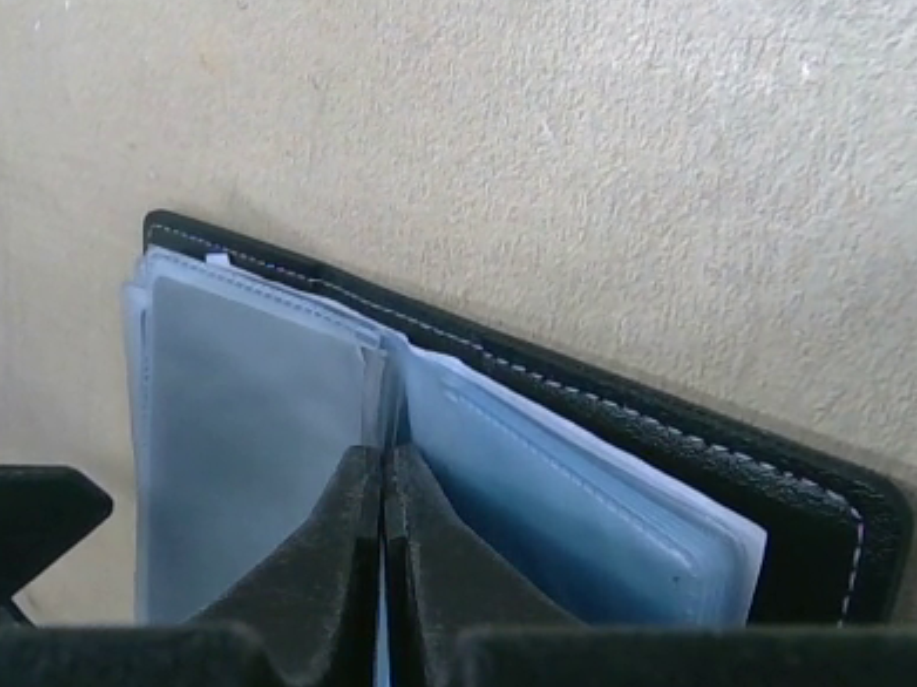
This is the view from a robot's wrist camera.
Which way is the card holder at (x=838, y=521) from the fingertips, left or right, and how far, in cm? 4.8 right
